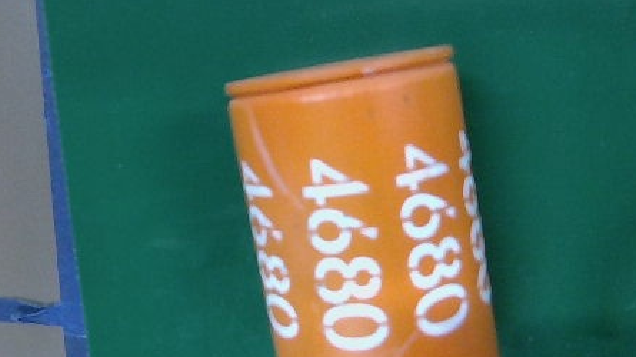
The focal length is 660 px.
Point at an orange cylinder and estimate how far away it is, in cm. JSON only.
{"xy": [356, 156], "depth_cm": 11.4}
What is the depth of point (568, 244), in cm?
15.0
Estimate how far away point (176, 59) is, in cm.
15.4
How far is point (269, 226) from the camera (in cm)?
12.3
